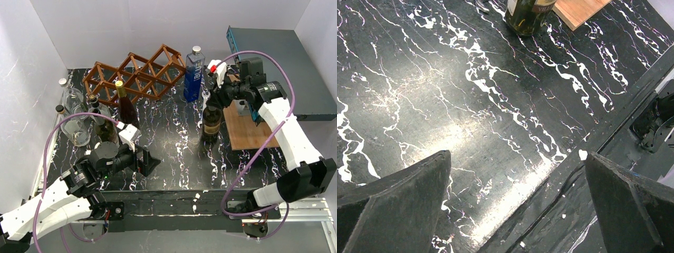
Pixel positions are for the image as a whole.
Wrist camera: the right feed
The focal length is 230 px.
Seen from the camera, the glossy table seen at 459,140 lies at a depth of 13 inches.
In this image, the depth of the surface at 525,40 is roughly 17 inches.
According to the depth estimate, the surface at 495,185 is 13 inches from the camera.
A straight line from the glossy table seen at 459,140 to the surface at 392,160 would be 4 inches long.
